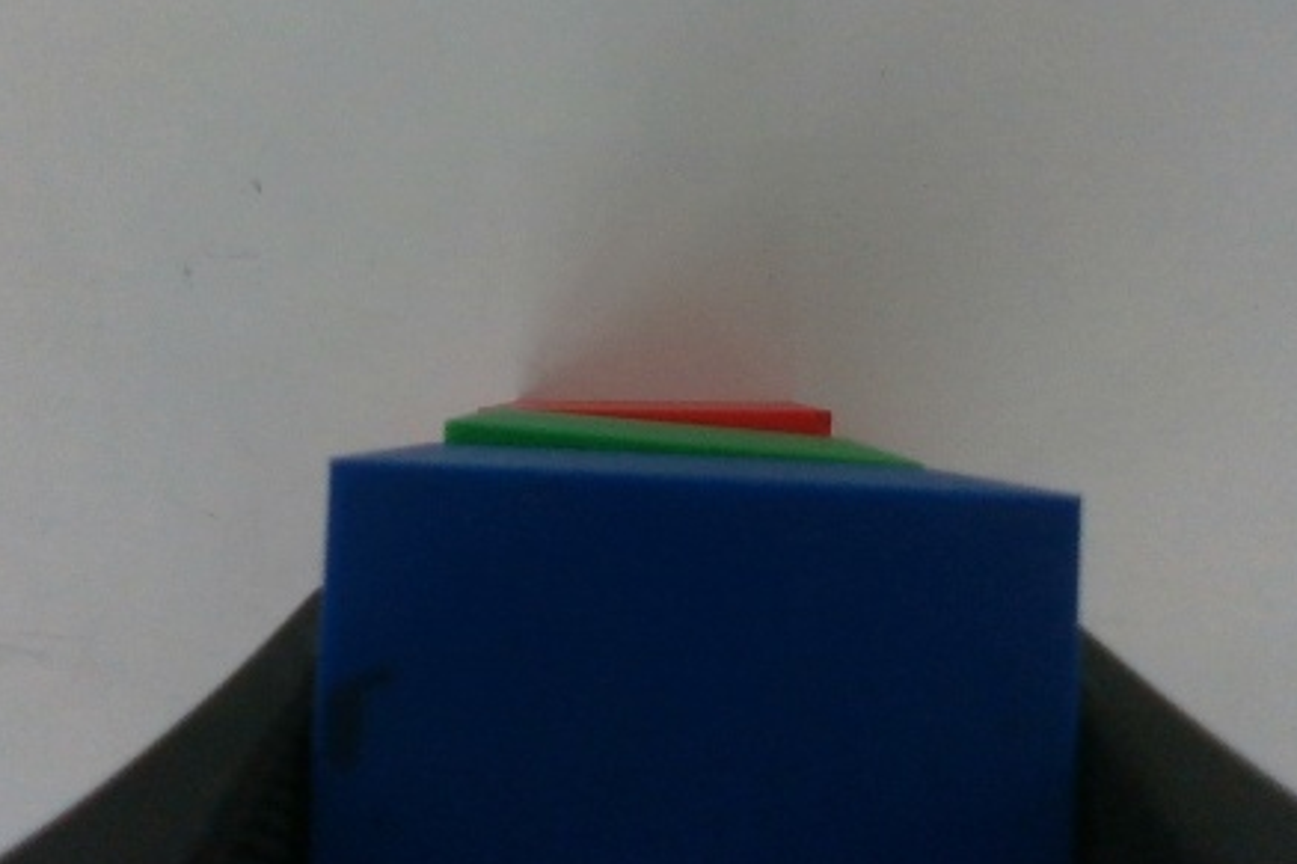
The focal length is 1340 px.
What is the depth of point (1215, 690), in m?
0.239
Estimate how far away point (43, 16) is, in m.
0.244
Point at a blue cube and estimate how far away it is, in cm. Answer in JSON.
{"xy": [695, 663], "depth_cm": 9.6}
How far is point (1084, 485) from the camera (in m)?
0.241
